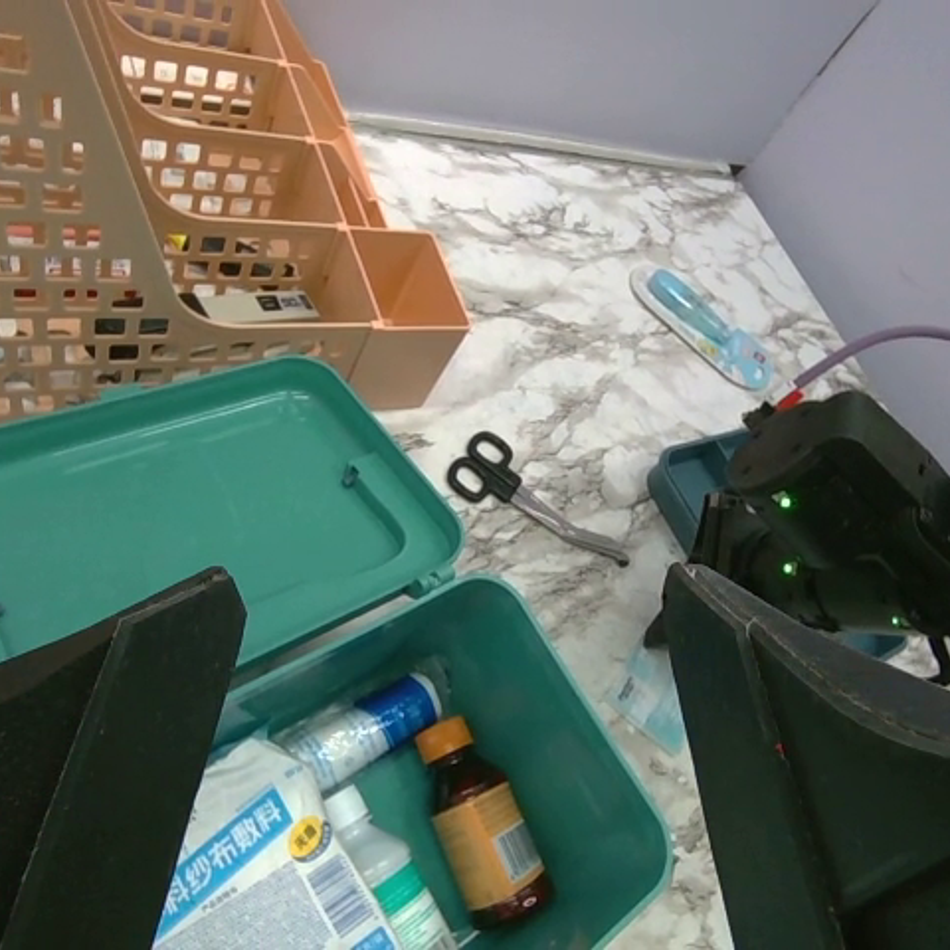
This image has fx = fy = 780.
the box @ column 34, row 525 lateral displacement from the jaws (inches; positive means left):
+7.4
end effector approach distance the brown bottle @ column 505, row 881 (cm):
1.0
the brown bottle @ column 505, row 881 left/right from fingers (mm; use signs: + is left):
-16
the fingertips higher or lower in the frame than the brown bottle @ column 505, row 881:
higher
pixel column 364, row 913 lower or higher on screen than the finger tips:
lower
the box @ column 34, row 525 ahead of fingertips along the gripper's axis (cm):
12.0
